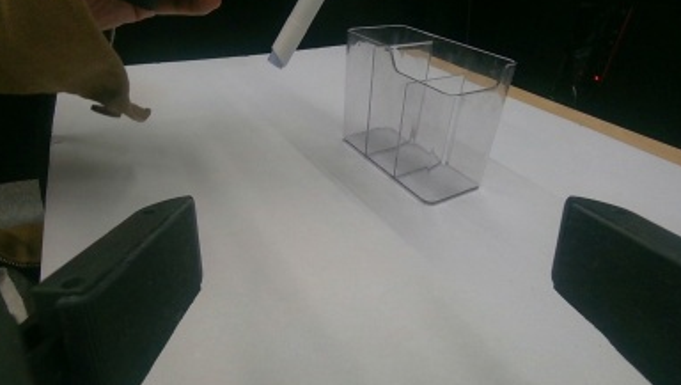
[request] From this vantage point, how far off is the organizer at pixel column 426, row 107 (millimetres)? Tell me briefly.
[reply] 256mm or so.
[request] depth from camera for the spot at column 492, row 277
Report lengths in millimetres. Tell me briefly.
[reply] I'd say 230mm.
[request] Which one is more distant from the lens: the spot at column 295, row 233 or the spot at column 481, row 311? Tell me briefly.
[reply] The spot at column 295, row 233 lies farther out.
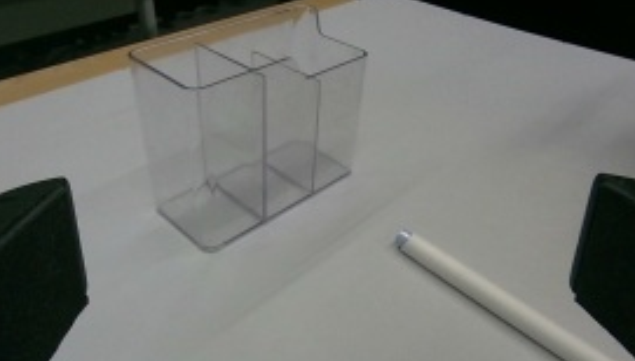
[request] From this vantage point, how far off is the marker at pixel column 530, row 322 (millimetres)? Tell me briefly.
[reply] 249mm or so.
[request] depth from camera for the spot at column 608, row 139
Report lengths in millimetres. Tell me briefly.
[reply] I'd say 421mm.
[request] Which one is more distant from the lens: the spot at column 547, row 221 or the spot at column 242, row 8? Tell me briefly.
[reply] The spot at column 242, row 8 lies farther out.
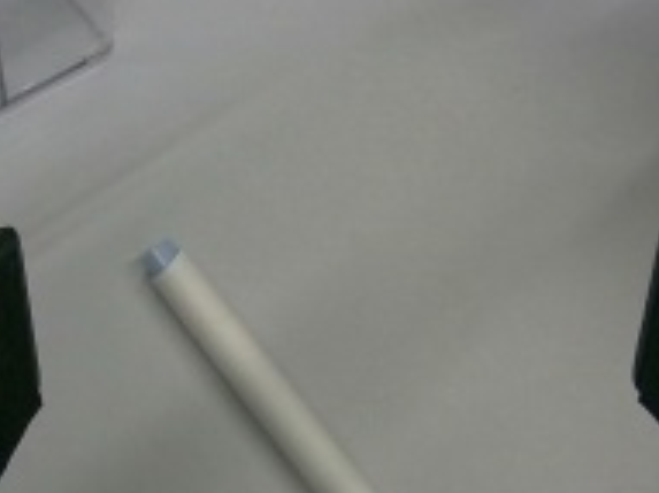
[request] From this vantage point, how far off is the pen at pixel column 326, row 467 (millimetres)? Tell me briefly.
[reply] 196mm or so.
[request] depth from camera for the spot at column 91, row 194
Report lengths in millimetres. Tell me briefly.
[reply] I'd say 223mm.
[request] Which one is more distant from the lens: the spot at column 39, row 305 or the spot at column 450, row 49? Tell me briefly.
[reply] The spot at column 450, row 49 lies farther out.
